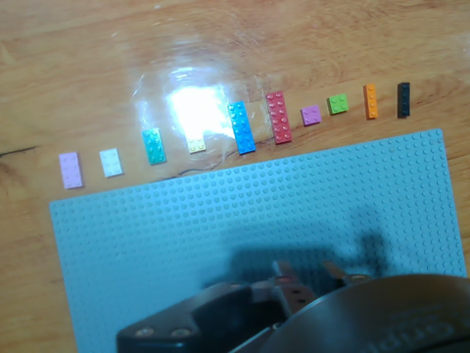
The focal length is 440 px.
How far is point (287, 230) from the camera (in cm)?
43.0
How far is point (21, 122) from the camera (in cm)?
41.9
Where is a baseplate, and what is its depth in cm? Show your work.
Pixel: (350, 205)
Endpoints: (64, 280), (454, 205)
Apparent span = √((454 − 64)² + (280 − 205)²) = 397 px
Real span ≈ 38.2 cm
Distance = focal length × real span ÷ apparent span = 440 × 38.2 ÷ 397 = 42.3 cm
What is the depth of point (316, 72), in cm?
43.0
